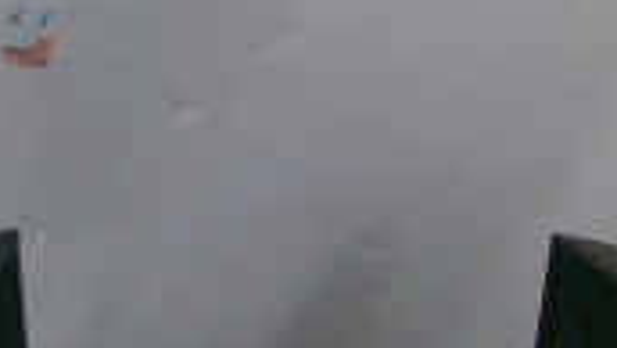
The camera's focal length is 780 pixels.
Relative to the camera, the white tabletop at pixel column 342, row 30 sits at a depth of 0.13 meters.
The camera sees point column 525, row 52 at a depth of 0.14 meters.
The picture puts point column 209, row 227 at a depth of 0.14 meters.
